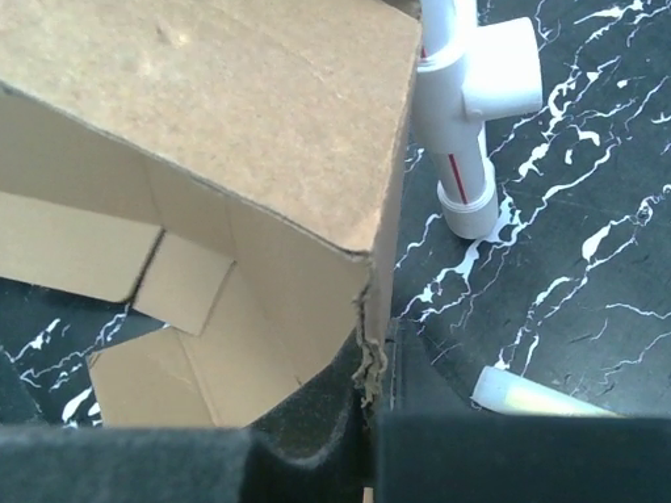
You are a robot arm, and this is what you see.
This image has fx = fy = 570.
[INFO] extra depth of point (x=82, y=343) over point (x=470, y=460): 403 mm.
[INFO] point (x=524, y=22) distance to camera: 220 mm.
[INFO] point (x=506, y=135) distance from viewpoint: 386 mm.
[INFO] real distance point (x=506, y=135) to point (x=82, y=343): 336 mm.
[INFO] point (x=573, y=234) depth value: 343 mm.
[INFO] depth at point (x=581, y=54): 392 mm.
